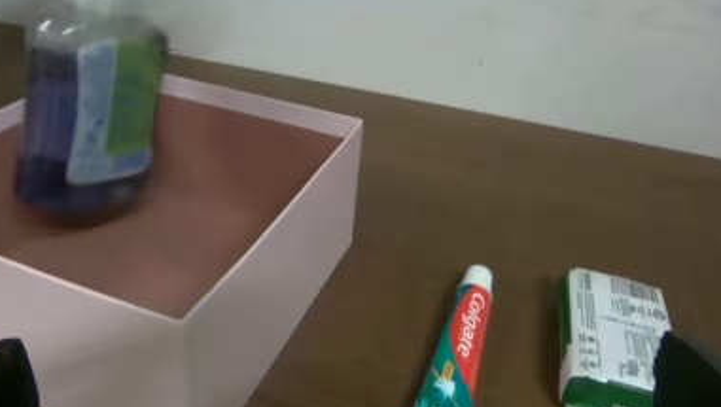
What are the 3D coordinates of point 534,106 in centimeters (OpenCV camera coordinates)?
(17.1, -9.6, 60.7)

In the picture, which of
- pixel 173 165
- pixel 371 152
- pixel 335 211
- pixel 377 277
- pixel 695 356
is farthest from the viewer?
pixel 371 152

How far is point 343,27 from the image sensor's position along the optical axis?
0.62 m

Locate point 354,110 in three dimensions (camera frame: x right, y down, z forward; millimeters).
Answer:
(-6, -92, 603)

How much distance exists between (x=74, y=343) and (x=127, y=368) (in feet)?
0.08

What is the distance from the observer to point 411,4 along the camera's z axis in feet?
1.93

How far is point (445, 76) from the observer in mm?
617

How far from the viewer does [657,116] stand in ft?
1.90

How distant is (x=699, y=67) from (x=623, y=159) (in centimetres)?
10.4

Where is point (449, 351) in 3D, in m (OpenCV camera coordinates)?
(0.044, 0.074, 0.321)

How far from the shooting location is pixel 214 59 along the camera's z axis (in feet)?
2.25

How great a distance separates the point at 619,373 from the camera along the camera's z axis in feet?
1.00

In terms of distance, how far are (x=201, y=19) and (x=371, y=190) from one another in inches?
12.80

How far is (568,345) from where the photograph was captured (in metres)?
0.32

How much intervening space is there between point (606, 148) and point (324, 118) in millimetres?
321

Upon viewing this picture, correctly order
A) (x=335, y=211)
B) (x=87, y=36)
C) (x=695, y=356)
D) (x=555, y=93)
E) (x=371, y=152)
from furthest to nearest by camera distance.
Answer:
(x=555, y=93)
(x=371, y=152)
(x=335, y=211)
(x=87, y=36)
(x=695, y=356)

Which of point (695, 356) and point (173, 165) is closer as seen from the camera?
point (695, 356)

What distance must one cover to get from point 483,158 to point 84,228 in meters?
0.33

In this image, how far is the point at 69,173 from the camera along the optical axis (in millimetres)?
332

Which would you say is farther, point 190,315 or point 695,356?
point 190,315

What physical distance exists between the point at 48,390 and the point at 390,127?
0.38 m

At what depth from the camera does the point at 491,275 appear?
373 mm
